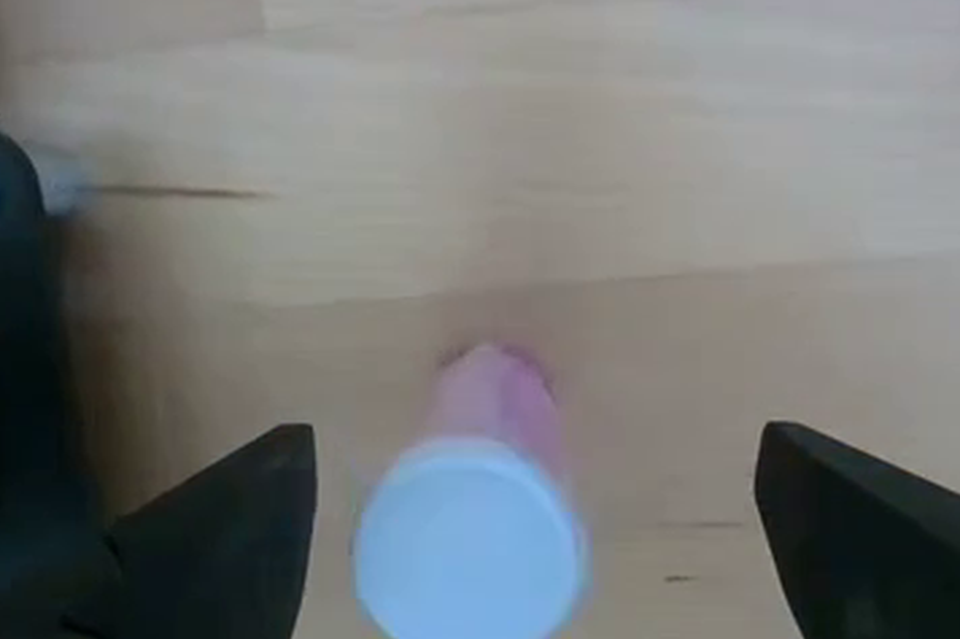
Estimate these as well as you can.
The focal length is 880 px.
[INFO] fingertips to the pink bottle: 1.4 cm
